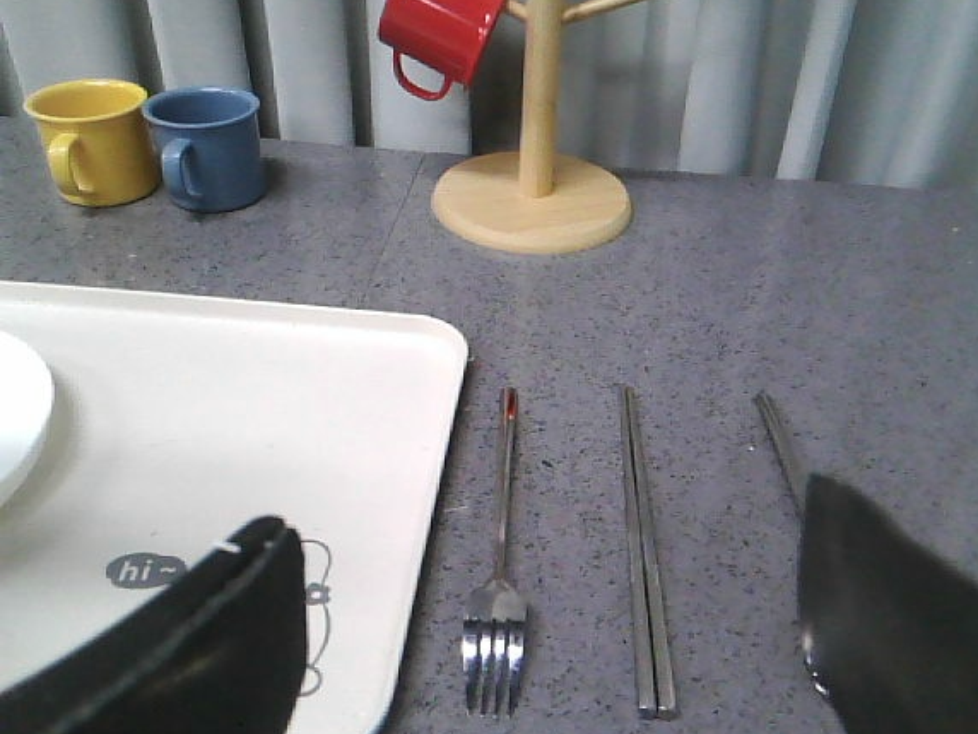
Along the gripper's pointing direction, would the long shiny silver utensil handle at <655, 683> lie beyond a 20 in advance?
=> No.
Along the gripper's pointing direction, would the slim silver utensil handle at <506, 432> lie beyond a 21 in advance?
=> No.
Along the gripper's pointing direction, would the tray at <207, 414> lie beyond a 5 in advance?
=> Yes.
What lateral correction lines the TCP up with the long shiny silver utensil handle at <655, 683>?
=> Right: 3.9 cm.
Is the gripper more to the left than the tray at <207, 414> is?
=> No.
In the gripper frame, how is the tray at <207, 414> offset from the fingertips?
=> Left: 17.2 cm, down: 11.3 cm and forward: 28.3 cm.
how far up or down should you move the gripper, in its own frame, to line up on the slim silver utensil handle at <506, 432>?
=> Down: 12.3 cm.
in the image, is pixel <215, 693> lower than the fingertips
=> Yes.
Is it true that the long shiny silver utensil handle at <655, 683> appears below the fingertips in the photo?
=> Yes.
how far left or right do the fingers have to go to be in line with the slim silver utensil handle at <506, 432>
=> Left: 2.3 cm.
